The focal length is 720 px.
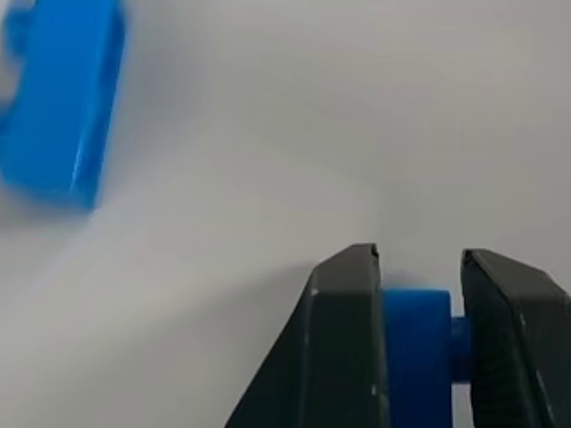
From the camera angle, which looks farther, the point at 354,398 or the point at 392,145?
the point at 392,145

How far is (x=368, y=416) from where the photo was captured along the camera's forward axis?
0.063 meters

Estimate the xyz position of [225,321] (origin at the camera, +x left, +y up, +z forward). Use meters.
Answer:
(0.009, -0.016, 0.107)

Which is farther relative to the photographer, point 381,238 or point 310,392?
point 381,238

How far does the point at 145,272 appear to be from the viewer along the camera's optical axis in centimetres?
11.1

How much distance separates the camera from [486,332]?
0.080 m

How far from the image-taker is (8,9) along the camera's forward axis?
0.114 metres

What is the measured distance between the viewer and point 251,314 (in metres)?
0.107

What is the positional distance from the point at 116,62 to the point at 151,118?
0.011 m

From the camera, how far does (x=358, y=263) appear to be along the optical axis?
0.297 feet

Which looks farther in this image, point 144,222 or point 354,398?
point 144,222

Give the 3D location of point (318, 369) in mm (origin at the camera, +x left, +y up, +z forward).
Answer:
(-3, -15, 69)

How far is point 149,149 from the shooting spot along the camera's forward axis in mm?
115

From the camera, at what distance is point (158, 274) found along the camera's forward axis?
0.363 feet

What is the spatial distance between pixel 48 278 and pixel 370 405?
6.4 centimetres

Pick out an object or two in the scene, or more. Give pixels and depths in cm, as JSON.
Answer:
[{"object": "blue block", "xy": [425, 412], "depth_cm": 8.7}]
